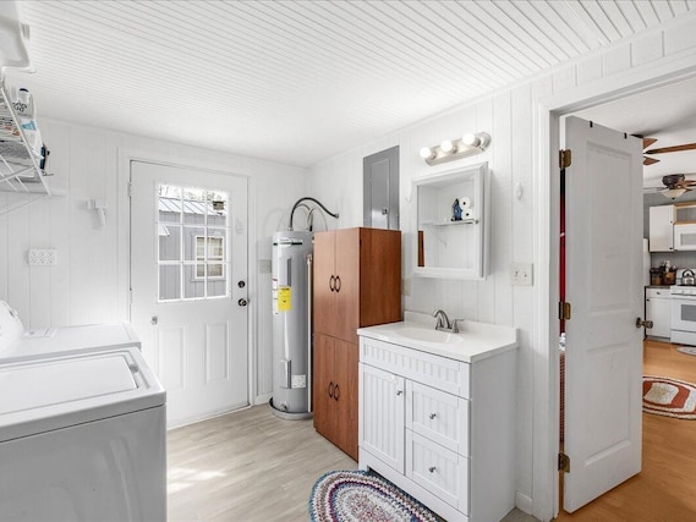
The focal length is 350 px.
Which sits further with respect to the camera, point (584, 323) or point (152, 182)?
point (152, 182)

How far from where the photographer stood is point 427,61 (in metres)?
1.78

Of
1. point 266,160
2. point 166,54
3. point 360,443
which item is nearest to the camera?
point 166,54

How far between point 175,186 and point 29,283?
1201 millimetres

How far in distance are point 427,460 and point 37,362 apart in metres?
1.96

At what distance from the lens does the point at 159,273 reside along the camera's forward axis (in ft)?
9.20

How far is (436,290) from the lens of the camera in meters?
2.46

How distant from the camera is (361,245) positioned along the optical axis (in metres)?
2.39

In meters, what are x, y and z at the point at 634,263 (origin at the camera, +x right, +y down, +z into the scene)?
(1.72, 0.01, 2.19)

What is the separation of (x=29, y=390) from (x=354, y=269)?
5.66 feet

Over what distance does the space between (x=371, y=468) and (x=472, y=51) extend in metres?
2.42

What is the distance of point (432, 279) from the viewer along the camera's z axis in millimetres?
2489

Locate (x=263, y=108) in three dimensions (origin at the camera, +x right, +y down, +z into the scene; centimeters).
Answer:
(-55, -99, 227)

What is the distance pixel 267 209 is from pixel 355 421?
2.05m

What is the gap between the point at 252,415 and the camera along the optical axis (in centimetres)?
308

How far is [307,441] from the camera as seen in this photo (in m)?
2.64

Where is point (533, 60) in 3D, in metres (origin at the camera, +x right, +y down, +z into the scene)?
(0.93, -1.00, 1.80)

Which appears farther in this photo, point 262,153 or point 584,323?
point 262,153

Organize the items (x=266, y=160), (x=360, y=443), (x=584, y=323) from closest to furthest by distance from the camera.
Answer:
(x=584, y=323), (x=360, y=443), (x=266, y=160)

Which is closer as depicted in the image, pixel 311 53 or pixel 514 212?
pixel 311 53

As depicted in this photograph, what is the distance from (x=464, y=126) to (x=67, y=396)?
2417 millimetres

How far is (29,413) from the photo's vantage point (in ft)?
3.25

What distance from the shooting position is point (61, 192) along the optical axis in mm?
2332
